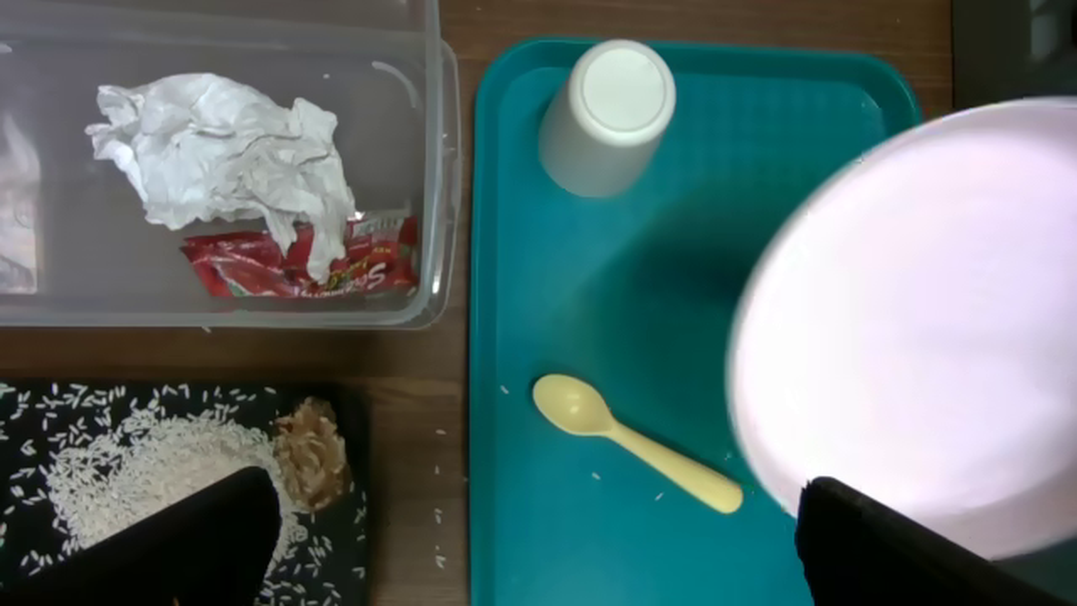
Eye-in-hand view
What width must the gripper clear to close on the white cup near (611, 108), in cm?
5.8 cm.

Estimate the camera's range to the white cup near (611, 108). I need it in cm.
27.9 cm.

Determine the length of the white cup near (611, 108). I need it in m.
0.097 m.

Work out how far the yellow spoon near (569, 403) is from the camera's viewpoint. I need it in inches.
13.8 in.

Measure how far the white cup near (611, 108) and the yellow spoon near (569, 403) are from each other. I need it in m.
0.179 m.

